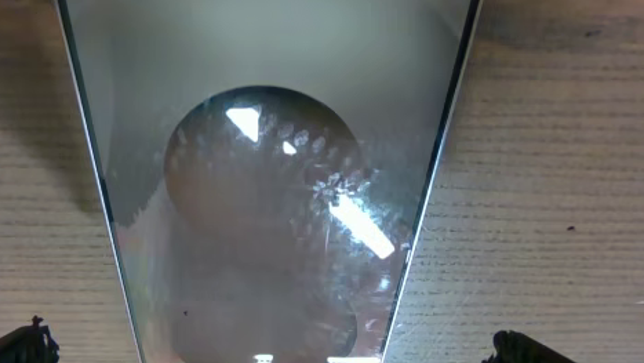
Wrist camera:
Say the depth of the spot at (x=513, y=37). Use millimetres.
~100 millimetres
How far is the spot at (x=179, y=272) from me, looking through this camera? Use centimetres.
~11.6 centimetres
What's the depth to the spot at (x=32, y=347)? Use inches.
~3.1 inches
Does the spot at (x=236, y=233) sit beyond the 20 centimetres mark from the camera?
no
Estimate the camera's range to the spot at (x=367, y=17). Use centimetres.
~8.5 centimetres
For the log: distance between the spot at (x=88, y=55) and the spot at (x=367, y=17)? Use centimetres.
~5.3 centimetres
